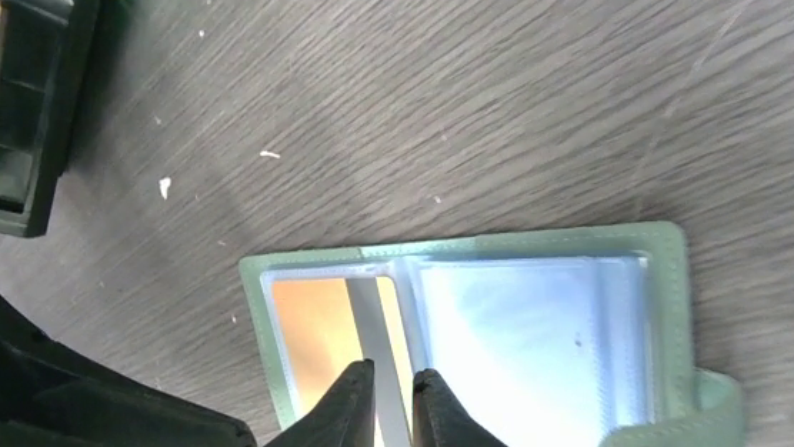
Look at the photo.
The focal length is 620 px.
Horizontal direction the card holder @ [521, 343] must be moved in the image to align with the gripper: left.
To bring the black bin @ [22, 127] to the horizontal middle of the image, push it to the right.
In the frame, the orange card @ [313, 333] relative to the card holder @ [521, 343] is on the left.
